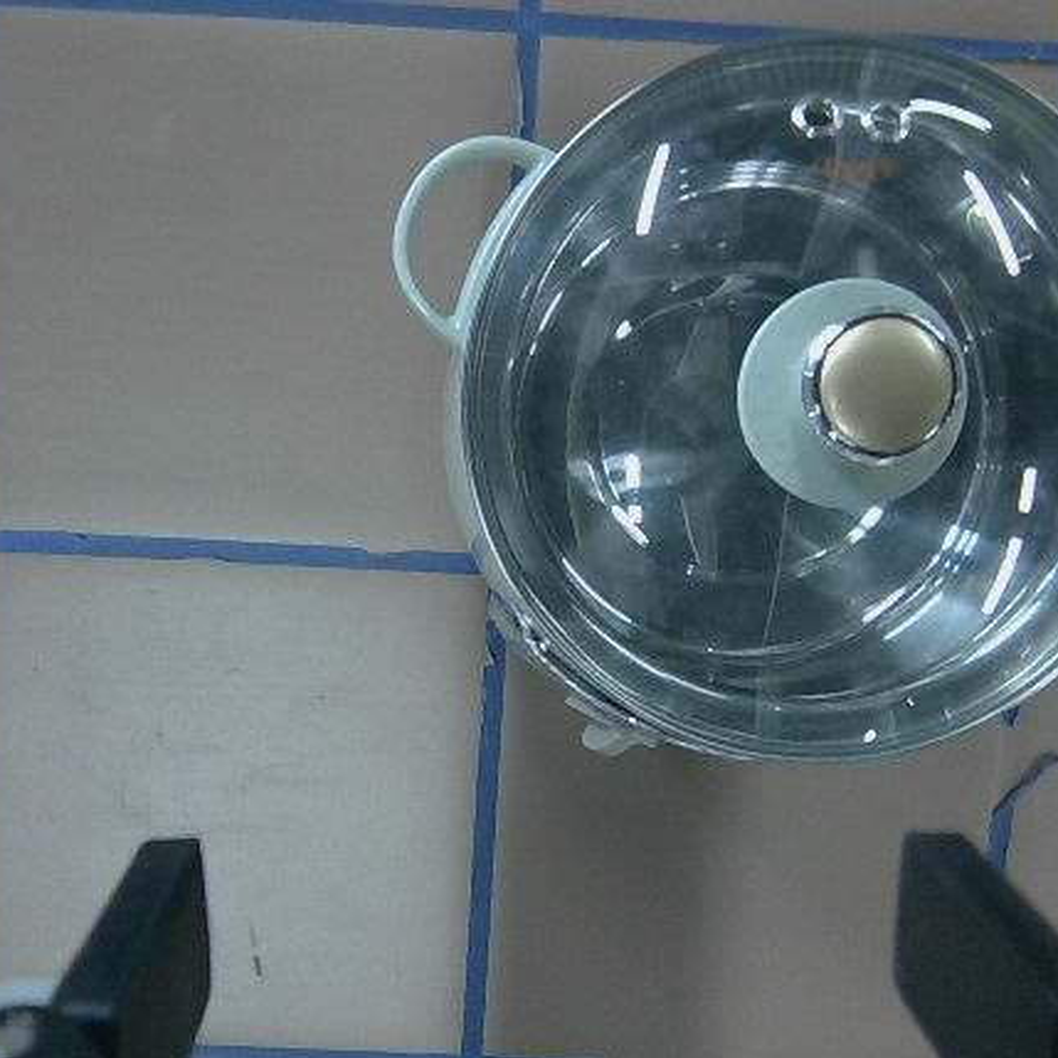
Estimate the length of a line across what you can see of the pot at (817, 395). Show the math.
True span: about 23.2 cm
Edges: (726, 50), (899, 751)
Apparent span = sqrt((899 - 726)^2 + (751 - 50)^2) = 722 px
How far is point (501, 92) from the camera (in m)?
0.510
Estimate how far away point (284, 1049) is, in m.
0.514
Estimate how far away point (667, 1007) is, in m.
0.519
